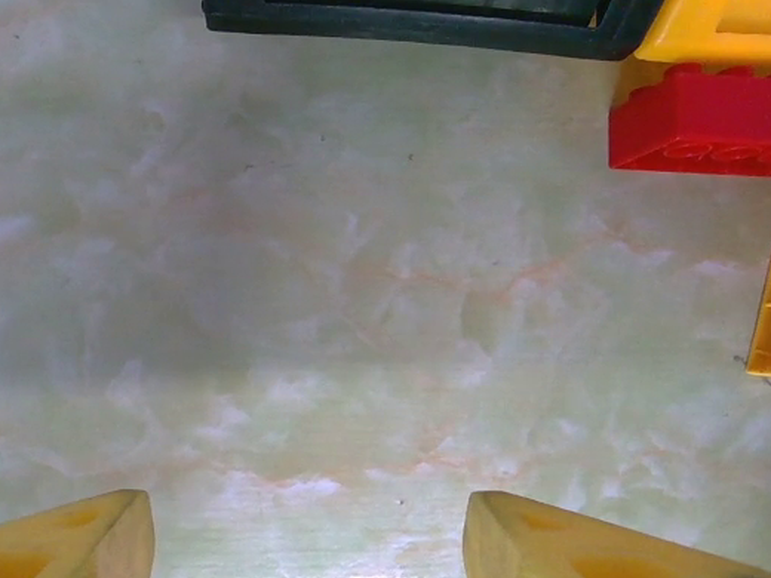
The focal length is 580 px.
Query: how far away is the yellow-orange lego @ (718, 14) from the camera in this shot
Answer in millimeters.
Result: 152mm.
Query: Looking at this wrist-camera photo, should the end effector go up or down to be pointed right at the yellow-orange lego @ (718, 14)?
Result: Up.
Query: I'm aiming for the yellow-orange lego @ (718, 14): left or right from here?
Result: Right.
